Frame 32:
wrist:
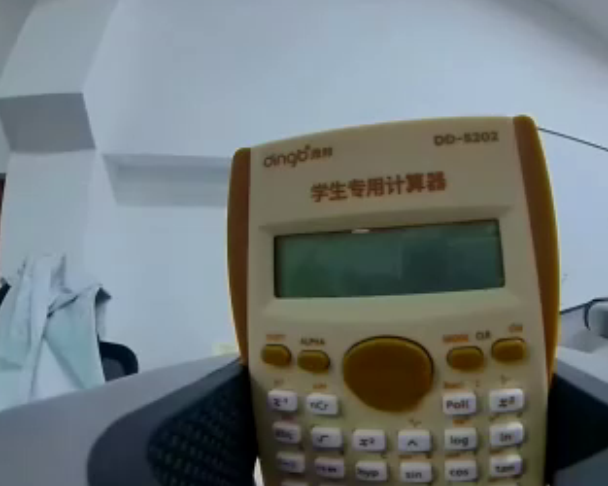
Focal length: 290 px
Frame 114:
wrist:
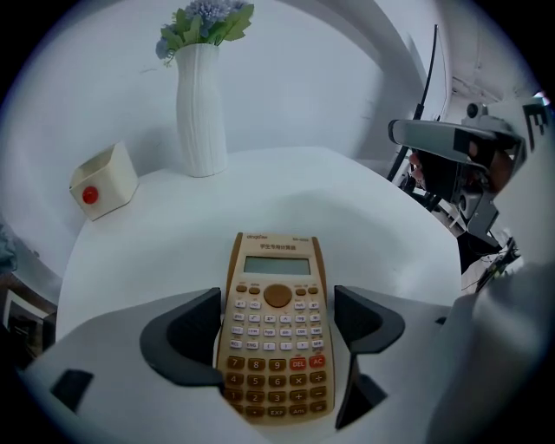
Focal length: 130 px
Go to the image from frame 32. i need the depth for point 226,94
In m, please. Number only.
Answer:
1.076
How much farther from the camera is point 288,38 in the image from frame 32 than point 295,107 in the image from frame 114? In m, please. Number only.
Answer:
0.685
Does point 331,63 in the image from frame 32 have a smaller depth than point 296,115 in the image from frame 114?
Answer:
No.
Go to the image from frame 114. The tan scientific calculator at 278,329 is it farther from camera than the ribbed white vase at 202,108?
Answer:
No.
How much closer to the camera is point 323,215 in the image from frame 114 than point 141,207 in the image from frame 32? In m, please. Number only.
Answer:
0.987
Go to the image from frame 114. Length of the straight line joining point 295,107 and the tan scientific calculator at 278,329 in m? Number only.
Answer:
0.649
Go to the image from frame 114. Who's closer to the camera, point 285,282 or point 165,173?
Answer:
point 285,282
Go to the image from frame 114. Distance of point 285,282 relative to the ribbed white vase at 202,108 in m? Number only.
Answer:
0.270
